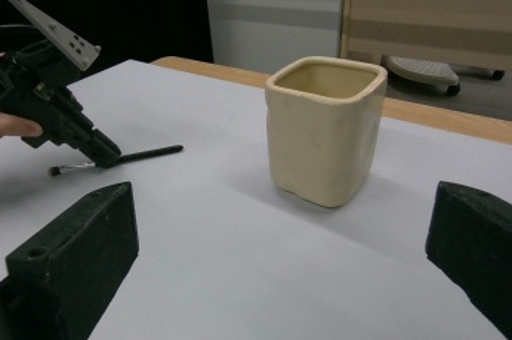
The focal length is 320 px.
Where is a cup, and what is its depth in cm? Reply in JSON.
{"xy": [321, 138], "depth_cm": 23.9}
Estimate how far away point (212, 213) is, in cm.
29.7
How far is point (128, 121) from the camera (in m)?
0.46
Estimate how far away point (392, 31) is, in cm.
131.1
